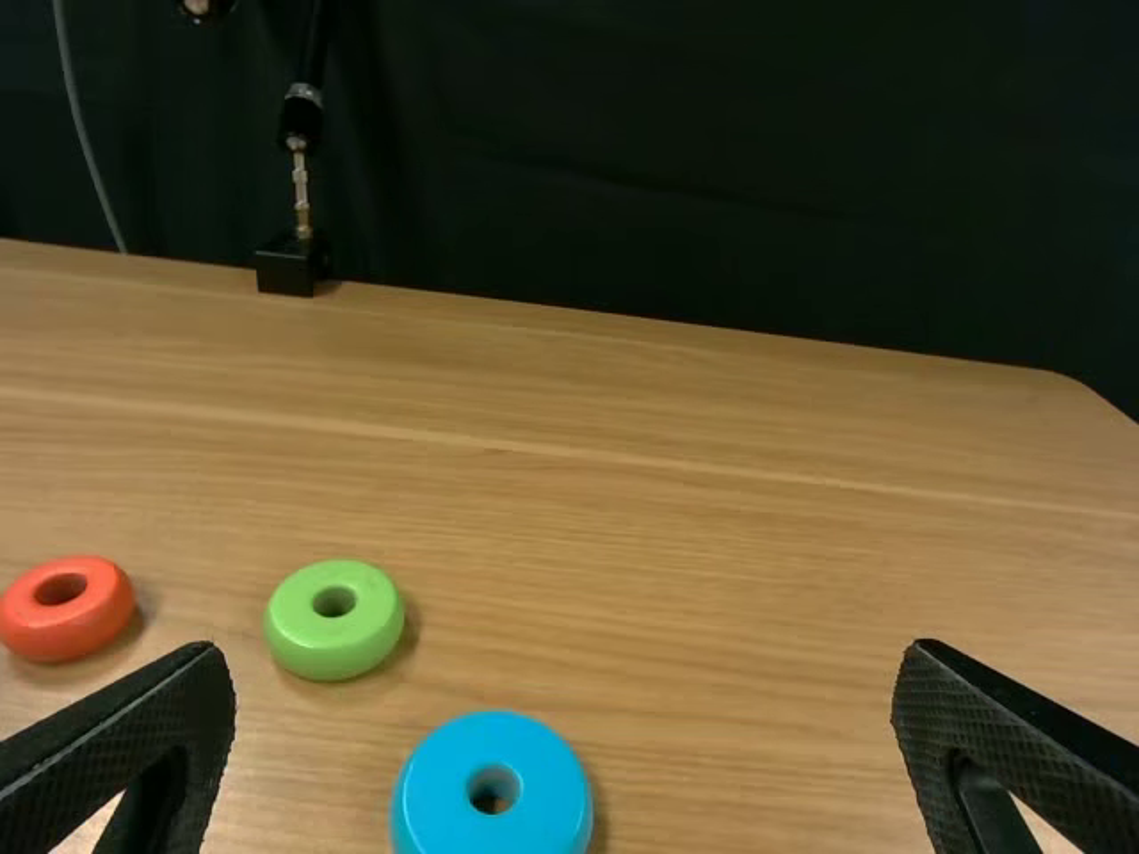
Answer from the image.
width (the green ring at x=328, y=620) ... 5.2 cm.
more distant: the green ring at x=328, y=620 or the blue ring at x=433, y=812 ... The green ring.
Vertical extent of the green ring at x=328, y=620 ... 2.1 cm.
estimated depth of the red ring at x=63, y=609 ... 25.3 cm.
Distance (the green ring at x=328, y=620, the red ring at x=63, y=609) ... 9.6 cm.
